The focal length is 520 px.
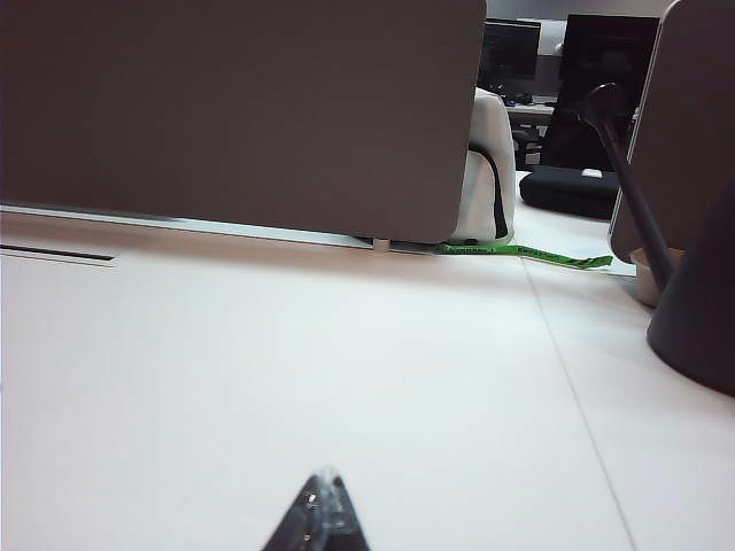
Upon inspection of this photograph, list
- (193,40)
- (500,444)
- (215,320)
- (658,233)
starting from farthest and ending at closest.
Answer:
(193,40) > (658,233) > (215,320) > (500,444)

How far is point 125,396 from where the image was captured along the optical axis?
40.1cm

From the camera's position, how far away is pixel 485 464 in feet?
1.18

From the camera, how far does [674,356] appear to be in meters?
0.49

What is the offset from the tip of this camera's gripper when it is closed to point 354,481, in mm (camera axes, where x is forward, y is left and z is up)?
(240, 4, -96)

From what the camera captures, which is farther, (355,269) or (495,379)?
(355,269)

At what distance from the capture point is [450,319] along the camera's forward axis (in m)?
0.56

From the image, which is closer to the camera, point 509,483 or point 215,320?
point 509,483

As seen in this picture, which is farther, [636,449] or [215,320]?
[215,320]

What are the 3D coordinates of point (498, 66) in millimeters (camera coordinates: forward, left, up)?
(3822, -910, 1516)

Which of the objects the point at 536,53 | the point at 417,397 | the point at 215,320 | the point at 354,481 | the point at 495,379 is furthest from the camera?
the point at 536,53

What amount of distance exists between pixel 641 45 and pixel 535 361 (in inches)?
116.57

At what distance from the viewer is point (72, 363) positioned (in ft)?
1.43

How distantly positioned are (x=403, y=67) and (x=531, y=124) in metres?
3.31

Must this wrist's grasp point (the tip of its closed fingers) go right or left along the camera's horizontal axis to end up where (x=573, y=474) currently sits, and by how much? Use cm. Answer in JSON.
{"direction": "right", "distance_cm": 14.4}

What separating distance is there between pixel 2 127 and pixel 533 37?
3.79 metres

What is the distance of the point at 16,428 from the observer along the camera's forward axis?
359mm

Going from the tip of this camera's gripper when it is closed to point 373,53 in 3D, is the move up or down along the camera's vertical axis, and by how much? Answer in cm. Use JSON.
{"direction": "up", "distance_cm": 30.4}

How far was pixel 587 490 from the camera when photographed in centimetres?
34.2

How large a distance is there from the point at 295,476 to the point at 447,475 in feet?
0.33

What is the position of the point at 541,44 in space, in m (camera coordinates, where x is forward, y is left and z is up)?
(4.150, -1.323, 1.817)

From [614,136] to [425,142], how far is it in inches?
8.84

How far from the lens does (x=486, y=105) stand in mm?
722

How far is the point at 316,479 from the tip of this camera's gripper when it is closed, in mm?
259

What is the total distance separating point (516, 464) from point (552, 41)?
4453 mm

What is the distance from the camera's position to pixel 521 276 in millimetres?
693

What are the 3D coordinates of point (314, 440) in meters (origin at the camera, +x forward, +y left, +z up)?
(0.369, 0.042, -0.117)
